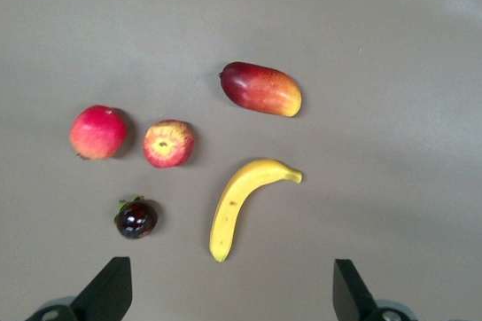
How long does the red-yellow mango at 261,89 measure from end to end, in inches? 4.7 inches
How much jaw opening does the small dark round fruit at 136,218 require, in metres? 0.059 metres
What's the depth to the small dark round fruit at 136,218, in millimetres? 518 millimetres
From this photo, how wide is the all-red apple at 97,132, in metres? 0.082 metres
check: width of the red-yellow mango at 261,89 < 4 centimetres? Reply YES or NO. NO
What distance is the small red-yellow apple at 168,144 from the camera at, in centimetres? 48.3 centimetres
